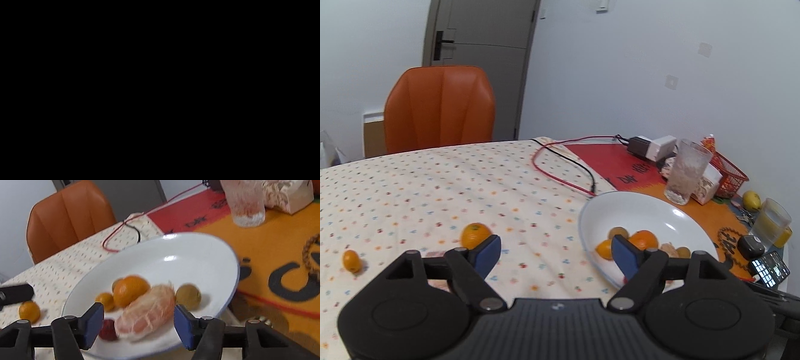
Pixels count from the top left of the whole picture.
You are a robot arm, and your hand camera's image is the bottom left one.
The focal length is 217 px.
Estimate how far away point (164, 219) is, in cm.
51.1
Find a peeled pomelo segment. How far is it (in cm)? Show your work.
Pixel: (146, 314)
Endpoints: (117, 336), (175, 293)
Size in the image = √((175 − 117)² + (336 − 293)²) = 72 px
Actual size ≈ 7.3 cm
Depth = focal length × actual size / size in the image = 217 × 7.3 / 72 = 22.0 cm
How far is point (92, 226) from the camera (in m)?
1.07
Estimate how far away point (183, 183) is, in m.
1.48
